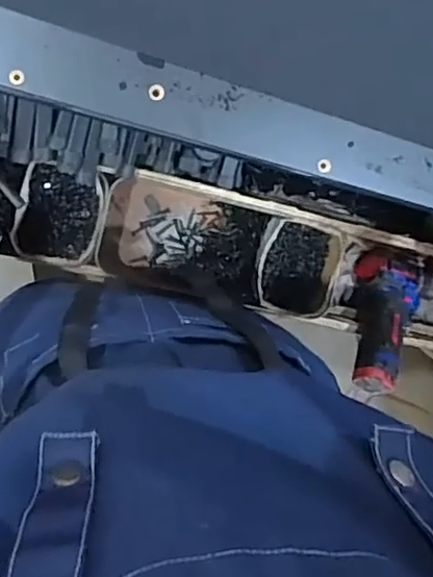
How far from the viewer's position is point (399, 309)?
0.912 m

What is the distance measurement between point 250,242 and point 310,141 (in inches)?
13.99

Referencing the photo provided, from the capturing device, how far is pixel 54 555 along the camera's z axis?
263mm

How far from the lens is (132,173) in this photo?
0.758m

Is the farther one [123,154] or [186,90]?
[123,154]

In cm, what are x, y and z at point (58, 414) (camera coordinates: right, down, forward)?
(-9.7, 7.5, 39.3)

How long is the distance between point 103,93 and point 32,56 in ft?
0.200

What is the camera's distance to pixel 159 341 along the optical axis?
19.93 inches

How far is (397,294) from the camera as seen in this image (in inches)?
35.89

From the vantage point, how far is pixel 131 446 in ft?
1.135

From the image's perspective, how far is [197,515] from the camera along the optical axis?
29.3 centimetres

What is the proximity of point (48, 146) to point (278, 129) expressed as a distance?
317 millimetres

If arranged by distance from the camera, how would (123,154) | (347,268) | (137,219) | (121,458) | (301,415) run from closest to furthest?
1. (121,458)
2. (301,415)
3. (123,154)
4. (137,219)
5. (347,268)

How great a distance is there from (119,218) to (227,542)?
0.615 metres

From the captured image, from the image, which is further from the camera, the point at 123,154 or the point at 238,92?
the point at 123,154

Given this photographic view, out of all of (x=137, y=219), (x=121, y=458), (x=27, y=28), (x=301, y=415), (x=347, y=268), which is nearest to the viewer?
(x=121, y=458)

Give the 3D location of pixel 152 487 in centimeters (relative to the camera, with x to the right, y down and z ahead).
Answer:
(-3.1, 9.3, 31.2)

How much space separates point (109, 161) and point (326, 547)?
0.555 m

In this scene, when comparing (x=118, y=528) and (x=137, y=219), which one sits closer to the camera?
(x=118, y=528)

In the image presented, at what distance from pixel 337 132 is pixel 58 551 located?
38.8cm

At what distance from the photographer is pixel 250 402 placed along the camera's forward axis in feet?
1.282

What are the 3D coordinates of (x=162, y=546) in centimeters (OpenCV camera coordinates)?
(-2.3, 10.6, 27.7)

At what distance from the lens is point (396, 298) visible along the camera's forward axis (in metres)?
0.907
